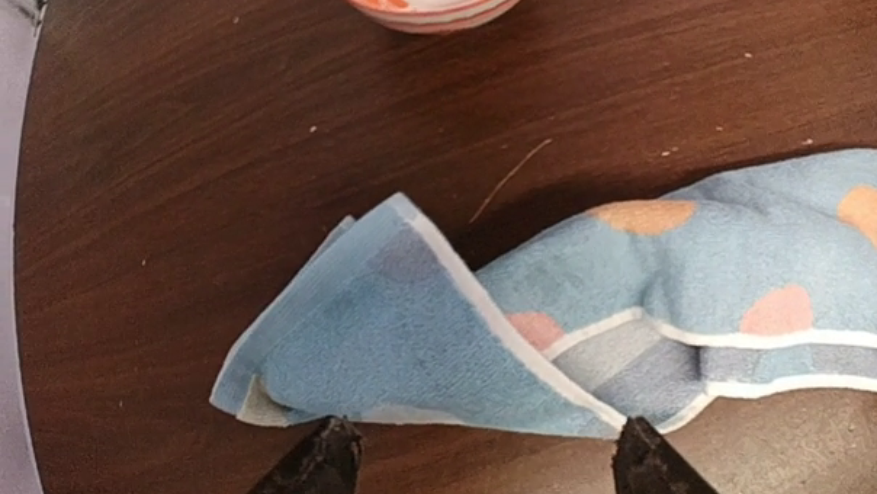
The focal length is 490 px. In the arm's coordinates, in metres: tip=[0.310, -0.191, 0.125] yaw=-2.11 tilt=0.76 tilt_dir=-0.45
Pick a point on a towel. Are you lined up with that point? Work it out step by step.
Towel: pixel (757, 282)
Where the gripper would land if lowered straight down: (500, 409)
Error right in the image ≈ 0.102 m
Error up in the image ≈ 0.042 m
Image right, in the arm's axes = (cos(yaw), sin(yaw)) = (cos(-2.11), sin(-2.11)) = (-0.513, -0.858)
Image up, in the arm's axes = (-sin(yaw), cos(yaw)) = (0.858, -0.513)
Move = error right × image right + error up × image up = 0.102 × (-0.513, -0.858) + 0.042 × (0.858, -0.513) = (-0.016, -0.109) m
Goal = tip + move = (0.310, -0.191) + (-0.016, -0.109) = (0.294, -0.300) m
Length of the move = √((-0.016)² + (-0.109)²) = 0.110 m
Lined up (within 0.02 m)? 0.110 ≥ 0.02, so no
